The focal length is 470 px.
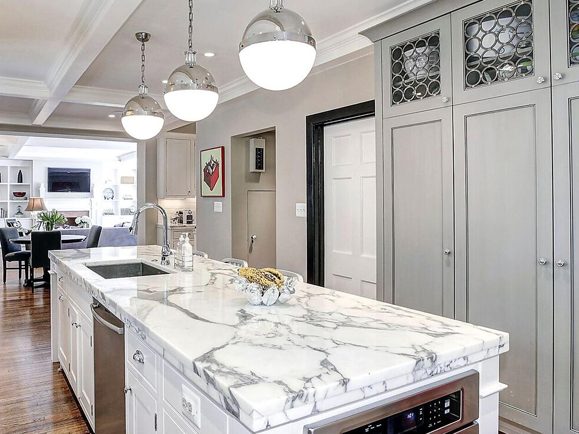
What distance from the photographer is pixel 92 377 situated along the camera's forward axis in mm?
2271

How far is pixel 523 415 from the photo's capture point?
2447 millimetres

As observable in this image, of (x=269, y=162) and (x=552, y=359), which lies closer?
(x=552, y=359)

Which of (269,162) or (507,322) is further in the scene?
(269,162)

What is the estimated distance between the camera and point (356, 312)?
1.74 metres

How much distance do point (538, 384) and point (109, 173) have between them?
1300cm

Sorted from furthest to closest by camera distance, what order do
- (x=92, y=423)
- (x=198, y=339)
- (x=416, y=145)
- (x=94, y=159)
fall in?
(x=94, y=159), (x=416, y=145), (x=92, y=423), (x=198, y=339)

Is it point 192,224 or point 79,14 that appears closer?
point 79,14

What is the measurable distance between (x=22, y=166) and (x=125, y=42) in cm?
1045

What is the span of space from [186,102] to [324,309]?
4.63 feet

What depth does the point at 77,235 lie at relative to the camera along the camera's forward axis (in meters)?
8.62

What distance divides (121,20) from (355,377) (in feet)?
8.06

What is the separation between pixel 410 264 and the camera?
2964 mm

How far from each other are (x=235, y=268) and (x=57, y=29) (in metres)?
2.18

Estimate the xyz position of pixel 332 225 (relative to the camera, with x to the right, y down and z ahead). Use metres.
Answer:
(0.36, 0.08, 4.15)

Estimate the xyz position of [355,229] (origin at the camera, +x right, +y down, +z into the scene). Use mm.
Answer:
(523, 102, 3931)

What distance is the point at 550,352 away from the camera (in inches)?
91.8

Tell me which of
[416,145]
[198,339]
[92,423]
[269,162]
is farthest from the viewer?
[269,162]

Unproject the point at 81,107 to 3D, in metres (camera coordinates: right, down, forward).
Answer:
(-2.81, -1.47, 6.16)

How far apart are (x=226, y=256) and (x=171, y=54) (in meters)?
2.35

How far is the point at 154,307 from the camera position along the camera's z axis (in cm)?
171

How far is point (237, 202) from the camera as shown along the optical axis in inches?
211

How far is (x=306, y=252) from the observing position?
13.9 feet
